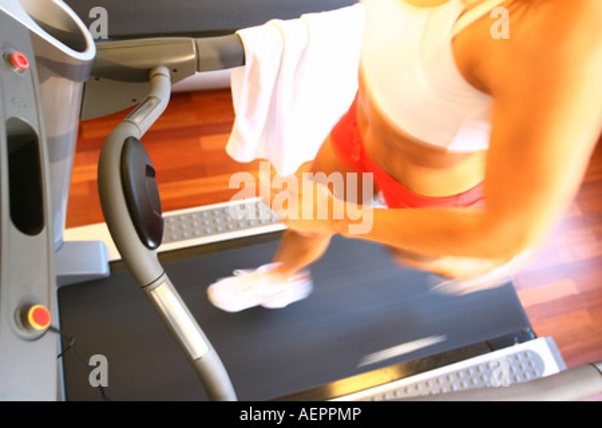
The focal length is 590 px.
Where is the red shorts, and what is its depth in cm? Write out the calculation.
Position in the image: (383, 179)
Opposite edges: (331, 135), (479, 205)
Size in pixels = √((479 - 331)² + (205 - 135)²) = 164 px
Actual size ≈ 32.6 cm
Depth = focal length · actual size / size in pixels = 590 · 32.6 / 164 = 117.3 cm
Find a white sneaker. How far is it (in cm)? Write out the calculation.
Position in the image: (258, 289)
Opposite edges: (208, 294), (312, 285)
Size in pixels = √((312 - 208)² + (294 - 285)²) = 104 px
Actual size ≈ 24.7 cm
Depth = focal length · actual size / size in pixels = 590 · 24.7 / 104 = 140.1 cm
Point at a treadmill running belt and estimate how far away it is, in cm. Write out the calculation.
Position in the image: (276, 337)
Opposite edges: (67, 333), (521, 309)
Size in pixels = √((521 - 67)² + (333 - 309)²) = 455 px
Actual size ≈ 107.1 cm
Depth = focal length · actual size / size in pixels = 590 · 107.1 / 455 = 138.9 cm
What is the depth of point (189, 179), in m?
1.661
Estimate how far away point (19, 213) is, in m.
0.816
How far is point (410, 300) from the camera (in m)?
1.478
